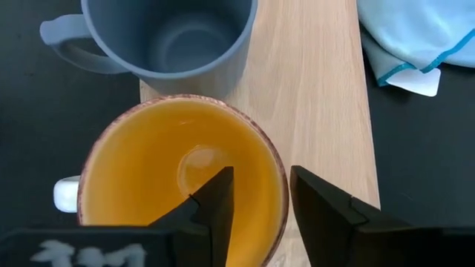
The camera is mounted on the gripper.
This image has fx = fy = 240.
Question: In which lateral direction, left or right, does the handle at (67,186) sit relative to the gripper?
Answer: Left for the handle at (67,186).

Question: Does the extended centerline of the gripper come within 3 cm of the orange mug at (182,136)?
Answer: No.

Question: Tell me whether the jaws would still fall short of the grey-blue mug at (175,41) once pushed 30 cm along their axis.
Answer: No.

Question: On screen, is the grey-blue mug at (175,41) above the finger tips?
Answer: Yes.

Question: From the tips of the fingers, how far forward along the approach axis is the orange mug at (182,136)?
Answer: About 2.8 cm along the axis.

